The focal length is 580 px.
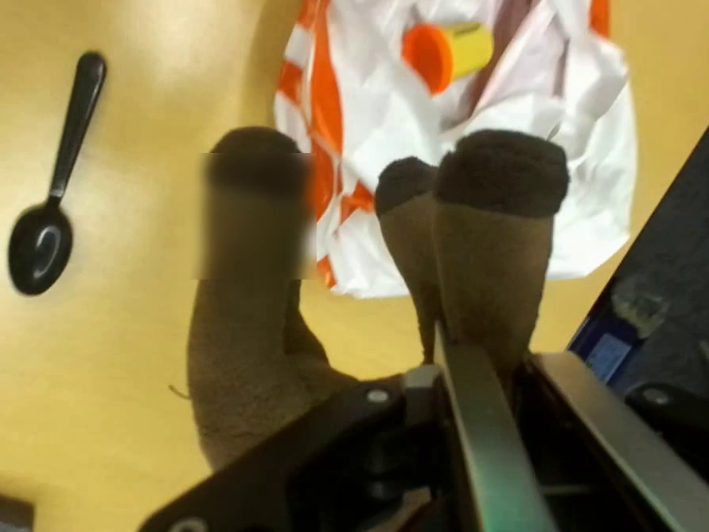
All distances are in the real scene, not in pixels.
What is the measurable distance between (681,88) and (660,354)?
1.515 metres

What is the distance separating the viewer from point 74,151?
0.377 meters

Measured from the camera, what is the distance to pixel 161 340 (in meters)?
0.450

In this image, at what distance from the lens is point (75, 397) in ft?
1.431

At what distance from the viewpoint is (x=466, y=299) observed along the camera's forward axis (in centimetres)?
13.8

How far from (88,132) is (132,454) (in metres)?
0.253

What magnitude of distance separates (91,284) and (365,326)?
228 mm

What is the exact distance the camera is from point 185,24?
1.257 feet

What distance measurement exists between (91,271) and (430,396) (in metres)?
0.351

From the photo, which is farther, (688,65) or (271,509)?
(688,65)

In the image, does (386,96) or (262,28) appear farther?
(262,28)

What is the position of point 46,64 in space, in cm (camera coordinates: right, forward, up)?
(-18.5, 35.9, 12.1)

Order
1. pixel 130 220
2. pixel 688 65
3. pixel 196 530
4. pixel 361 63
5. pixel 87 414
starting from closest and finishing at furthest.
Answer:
1. pixel 196 530
2. pixel 361 63
3. pixel 130 220
4. pixel 87 414
5. pixel 688 65

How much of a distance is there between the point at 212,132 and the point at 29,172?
0.117 m

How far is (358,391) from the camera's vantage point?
0.117 meters

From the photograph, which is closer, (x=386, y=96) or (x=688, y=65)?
(x=386, y=96)

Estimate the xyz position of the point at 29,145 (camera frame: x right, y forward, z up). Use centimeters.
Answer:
(-20.1, 37.0, 7.5)

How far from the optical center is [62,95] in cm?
36.8

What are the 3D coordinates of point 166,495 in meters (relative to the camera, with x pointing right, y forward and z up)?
(-0.159, 0.498, -0.196)

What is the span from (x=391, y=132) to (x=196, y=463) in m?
0.328

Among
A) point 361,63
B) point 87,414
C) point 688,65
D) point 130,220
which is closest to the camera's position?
point 361,63

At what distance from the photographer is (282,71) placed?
1.306 ft

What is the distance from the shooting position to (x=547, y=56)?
0.487 meters
